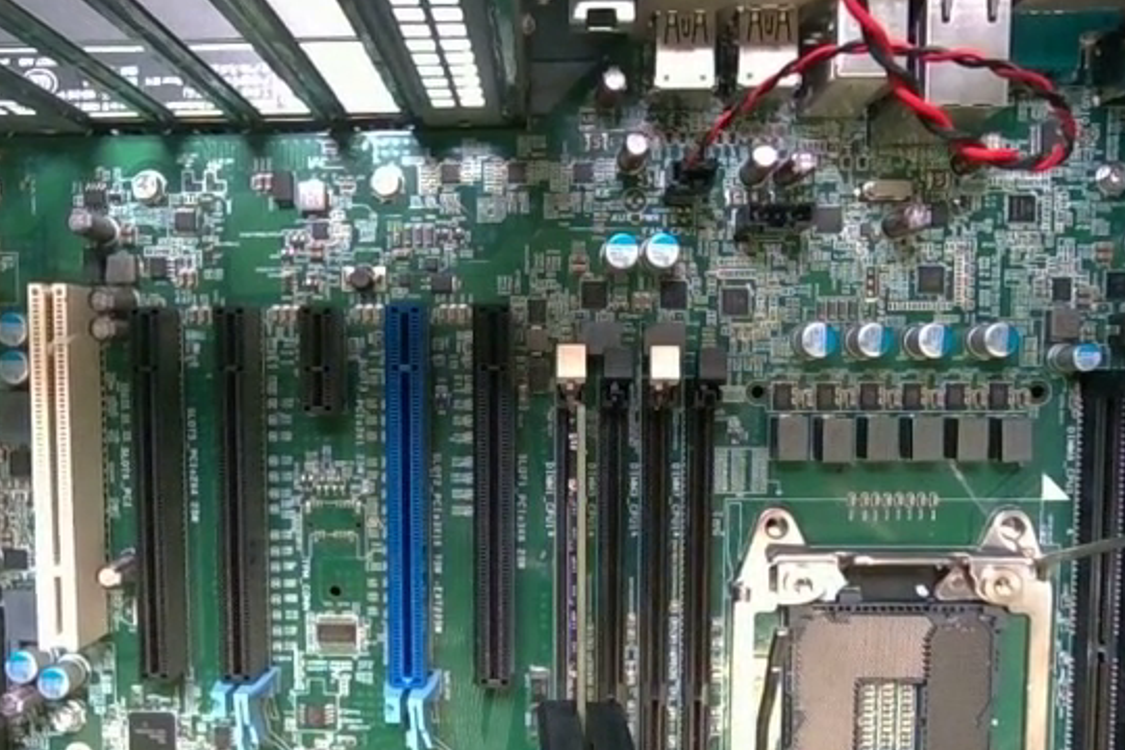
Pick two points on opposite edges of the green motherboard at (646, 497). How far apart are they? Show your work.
Actual size ≈ 26.3 cm
Edges: (5, 515), (1077, 485)
Apparent size = √((1077 - 5)² + (515 - 485)²) = 1072 px
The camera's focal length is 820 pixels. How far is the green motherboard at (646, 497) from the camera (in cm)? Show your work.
Distance from the camera = focal length × actual size / apparent size = 820 × 26.3 / 1072 = 20.1 cm
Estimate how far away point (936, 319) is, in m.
0.194
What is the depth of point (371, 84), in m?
0.174
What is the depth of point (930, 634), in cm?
19.7
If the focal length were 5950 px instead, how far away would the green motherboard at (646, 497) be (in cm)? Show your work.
Distance from the camera = focal length × actual size / apparent size = 5950 × 26.3 / 1072 = 146.0 cm
